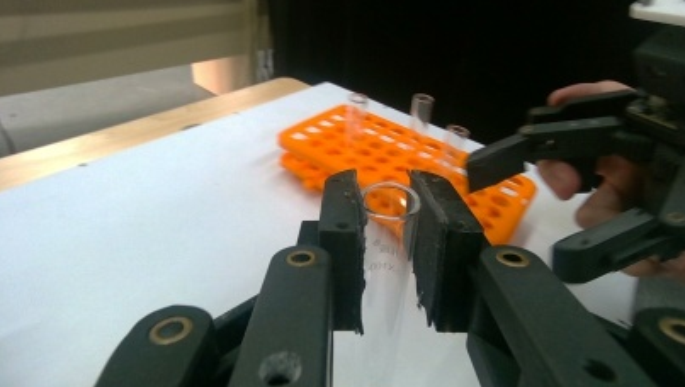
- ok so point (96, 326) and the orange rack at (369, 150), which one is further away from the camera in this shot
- The orange rack at (369, 150)
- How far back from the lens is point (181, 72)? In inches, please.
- About 91.3 in
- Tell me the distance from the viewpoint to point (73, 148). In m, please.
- About 0.446 m
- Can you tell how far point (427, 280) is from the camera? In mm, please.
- About 88 mm
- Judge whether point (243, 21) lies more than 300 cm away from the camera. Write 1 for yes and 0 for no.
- 0
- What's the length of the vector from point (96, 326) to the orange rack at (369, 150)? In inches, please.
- About 10.6 in
